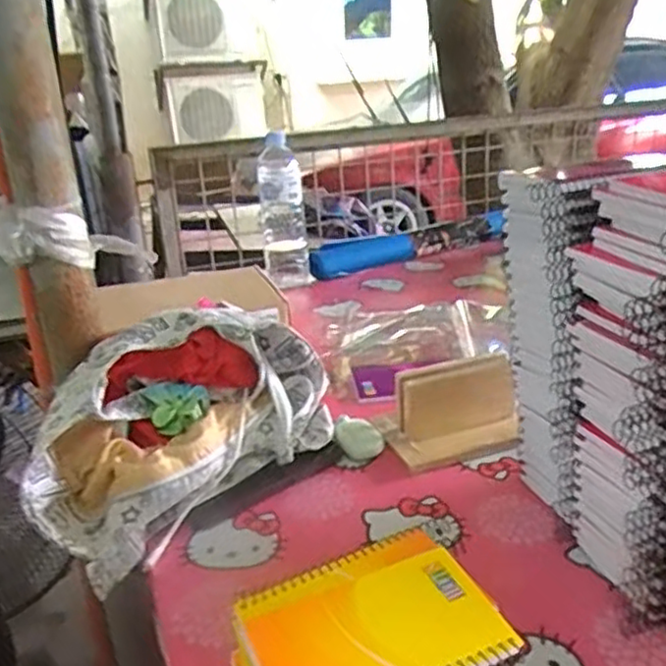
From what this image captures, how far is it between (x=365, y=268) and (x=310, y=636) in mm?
951

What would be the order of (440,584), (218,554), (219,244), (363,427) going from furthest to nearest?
(219,244) > (363,427) > (218,554) > (440,584)

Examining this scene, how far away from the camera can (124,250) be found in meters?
0.698

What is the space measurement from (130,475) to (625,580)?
15.59 inches

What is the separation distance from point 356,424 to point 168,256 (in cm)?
69.7

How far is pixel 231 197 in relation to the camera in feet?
4.655

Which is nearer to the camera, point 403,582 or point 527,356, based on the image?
point 403,582

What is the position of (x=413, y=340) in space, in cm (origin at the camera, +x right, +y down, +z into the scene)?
(11.2, 1.0, 96.1)

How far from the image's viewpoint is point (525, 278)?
0.573 meters

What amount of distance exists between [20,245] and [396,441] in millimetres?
407

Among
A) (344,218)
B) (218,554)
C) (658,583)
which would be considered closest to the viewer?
(658,583)

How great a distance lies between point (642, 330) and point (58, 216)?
50.9 centimetres

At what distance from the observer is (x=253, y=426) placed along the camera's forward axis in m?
0.671

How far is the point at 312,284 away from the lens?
1.228m

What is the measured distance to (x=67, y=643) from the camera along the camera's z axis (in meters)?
1.389

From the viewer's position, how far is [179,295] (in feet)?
3.448

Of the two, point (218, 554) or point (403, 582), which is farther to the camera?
point (218, 554)

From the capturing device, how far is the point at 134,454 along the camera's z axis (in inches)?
23.96

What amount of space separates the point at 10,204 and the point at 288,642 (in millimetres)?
467

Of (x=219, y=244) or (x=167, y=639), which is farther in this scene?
(x=219, y=244)

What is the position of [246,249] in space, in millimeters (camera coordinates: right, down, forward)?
(-178, -172, 1405)

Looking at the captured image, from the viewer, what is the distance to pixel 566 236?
48.6cm

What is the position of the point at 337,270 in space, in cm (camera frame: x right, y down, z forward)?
(0.8, -11.5, 125.8)
